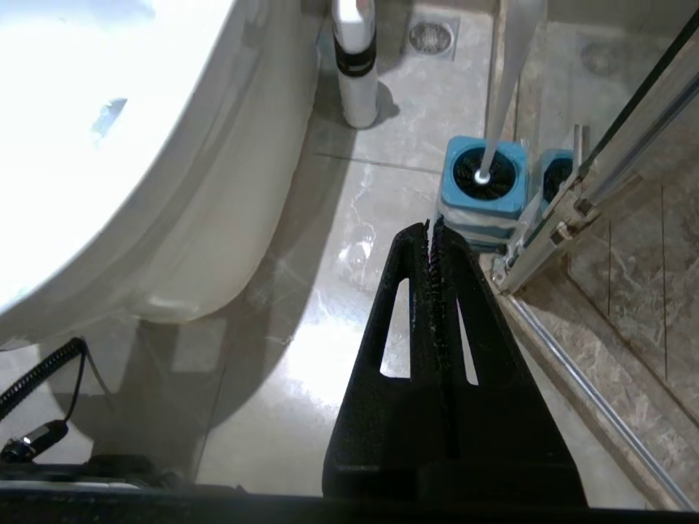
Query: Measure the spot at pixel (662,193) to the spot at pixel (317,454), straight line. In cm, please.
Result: 66.4 centimetres.
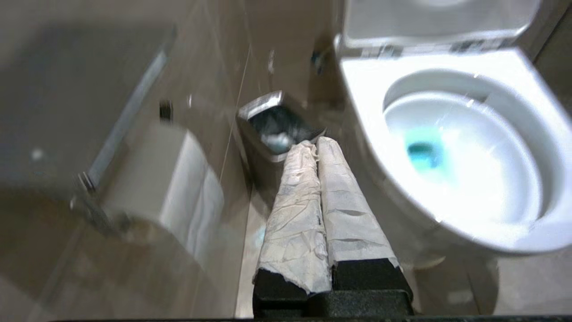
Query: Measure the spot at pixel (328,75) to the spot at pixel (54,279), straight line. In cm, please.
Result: 106.0 centimetres.
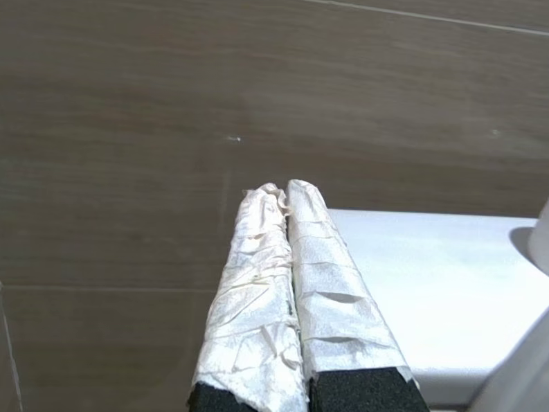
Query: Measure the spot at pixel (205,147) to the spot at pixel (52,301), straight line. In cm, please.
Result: 24.7 centimetres.
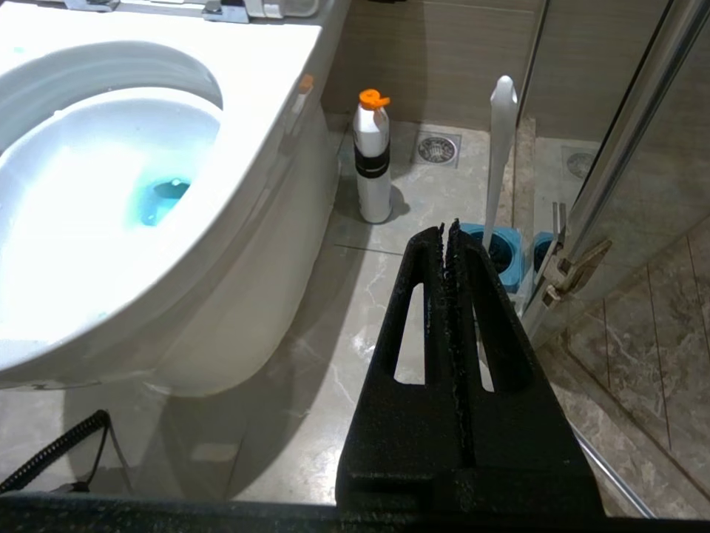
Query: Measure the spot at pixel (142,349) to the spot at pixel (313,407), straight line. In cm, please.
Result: 33.5 centimetres.
